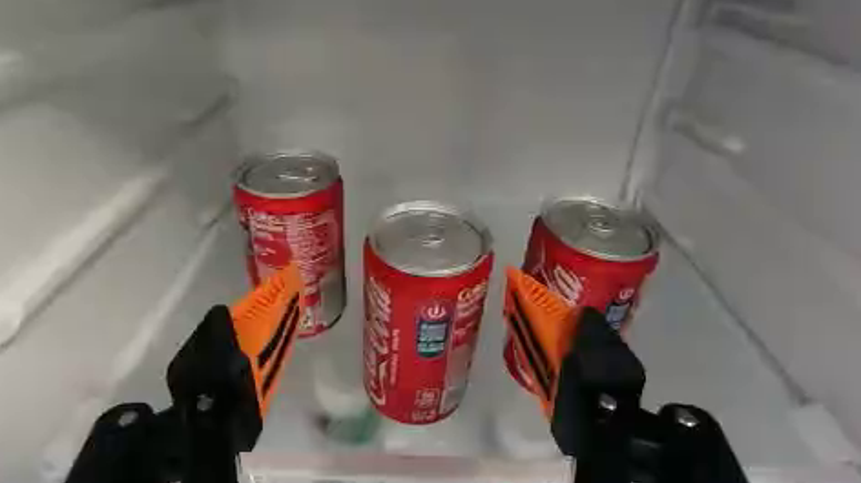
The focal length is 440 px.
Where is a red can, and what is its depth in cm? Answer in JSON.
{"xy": [425, 252], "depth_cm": 18.4}
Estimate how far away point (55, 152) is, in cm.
19.6
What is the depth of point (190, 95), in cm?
31.1
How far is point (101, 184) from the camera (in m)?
0.228
